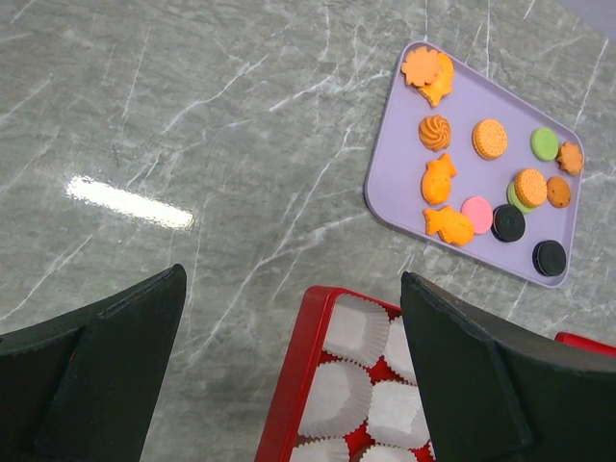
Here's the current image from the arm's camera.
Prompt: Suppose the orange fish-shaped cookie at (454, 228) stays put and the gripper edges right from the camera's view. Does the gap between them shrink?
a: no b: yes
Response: b

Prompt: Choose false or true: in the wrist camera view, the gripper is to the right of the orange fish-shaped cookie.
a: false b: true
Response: a

